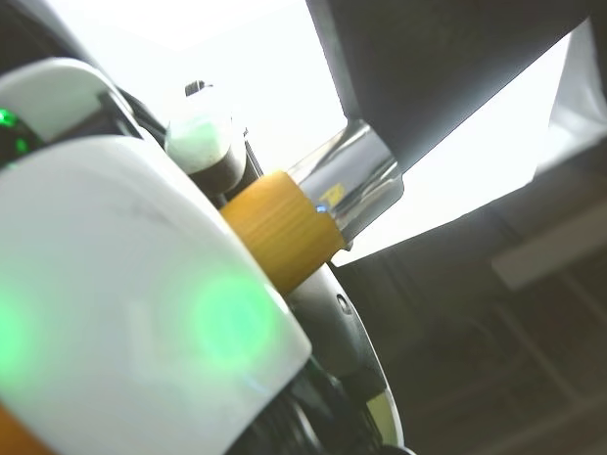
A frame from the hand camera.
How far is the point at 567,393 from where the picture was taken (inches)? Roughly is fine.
Depth: 65in.

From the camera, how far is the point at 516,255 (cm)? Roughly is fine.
I'd say 183cm.

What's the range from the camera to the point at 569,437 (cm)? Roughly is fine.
Estimated at 154cm.

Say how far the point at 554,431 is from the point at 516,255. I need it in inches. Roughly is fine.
About 39in apart.

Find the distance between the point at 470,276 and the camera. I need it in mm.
That's 1987mm.

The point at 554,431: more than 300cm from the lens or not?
No.

